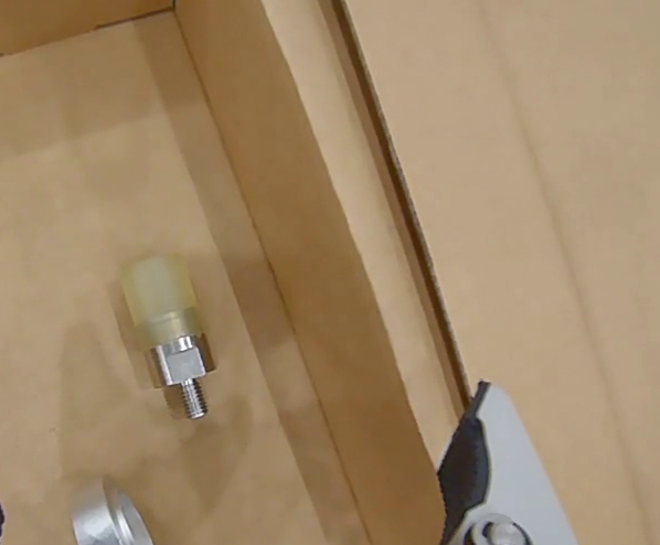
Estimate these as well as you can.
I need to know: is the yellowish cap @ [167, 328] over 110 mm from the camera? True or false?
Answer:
True.
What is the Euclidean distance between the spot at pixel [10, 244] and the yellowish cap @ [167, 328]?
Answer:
73 mm.
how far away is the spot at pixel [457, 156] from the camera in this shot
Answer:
179 mm.
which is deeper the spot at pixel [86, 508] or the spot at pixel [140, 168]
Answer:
The spot at pixel [140, 168].
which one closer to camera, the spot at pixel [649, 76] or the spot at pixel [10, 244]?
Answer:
The spot at pixel [10, 244].
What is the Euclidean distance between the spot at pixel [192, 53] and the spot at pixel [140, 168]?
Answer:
52 mm.
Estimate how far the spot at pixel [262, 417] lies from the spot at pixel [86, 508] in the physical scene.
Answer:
77 mm.
